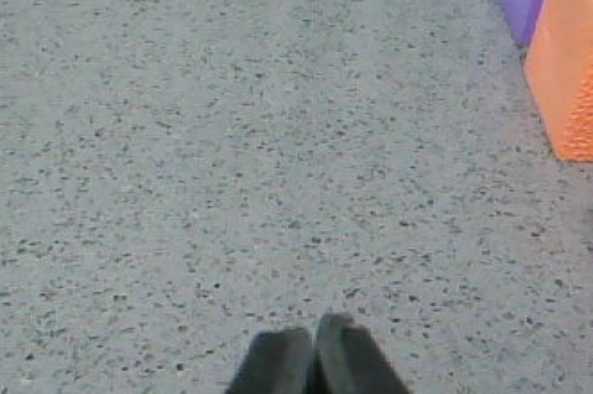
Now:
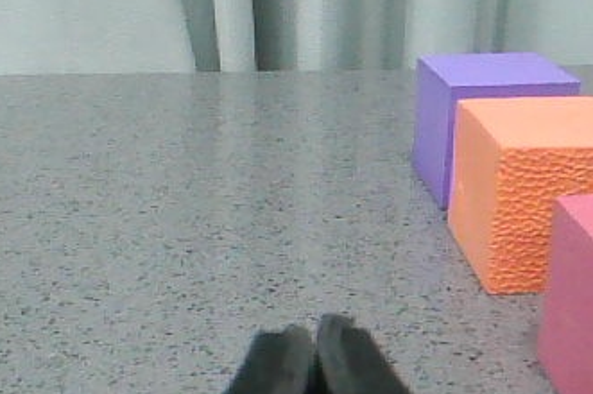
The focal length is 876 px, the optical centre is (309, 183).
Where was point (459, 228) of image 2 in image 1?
[536, 77]
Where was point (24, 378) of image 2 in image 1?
[103, 212]
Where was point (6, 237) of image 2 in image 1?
[74, 38]
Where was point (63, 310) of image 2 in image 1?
[136, 136]
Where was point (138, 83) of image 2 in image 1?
out of view
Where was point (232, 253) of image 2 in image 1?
[301, 82]
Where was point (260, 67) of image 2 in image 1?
out of view
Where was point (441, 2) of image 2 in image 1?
out of view
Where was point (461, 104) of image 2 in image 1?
out of view
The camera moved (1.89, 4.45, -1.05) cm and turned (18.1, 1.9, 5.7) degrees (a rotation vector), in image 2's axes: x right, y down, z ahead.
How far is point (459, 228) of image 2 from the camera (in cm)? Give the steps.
Match in image 1: (536, 77)
Lens distortion: small
Without the rotation = (536, 77) rotated by (-18.1, -1.9, -5.7) degrees = (509, 335)
Parallax in y = 335 - 228 = 107 px
Pixels from centre = 335 - 183 = 152 px
Depth = (focal length * move down - pixels from centre * move ahead) / parallax = (876 * 4.45 - 152 * (-1.05)) / 107 = (3898.2 - (-159.6)) / 107 = 4057.8 / 107 = 37.9 cm
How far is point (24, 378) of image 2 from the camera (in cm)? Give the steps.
Match in image 1: (103, 212)
Lens distortion: small
Without the rotation = (103, 212) rotated by (-18.1, -1.9, -5.7) degrees = (76, 527)
Parallax in y = 527 - 378 = 149 px
Pixels from centre = 527 - 183 = 344 px
Depth = (focal length * move down - pixels from centre * move ahead) / parallax = (876 * 4.45 - 344 * (-1.05)) / 149 = (3898.2 - (-361.2)) / 149 = 4259.4 / 149 = 28.6 cm
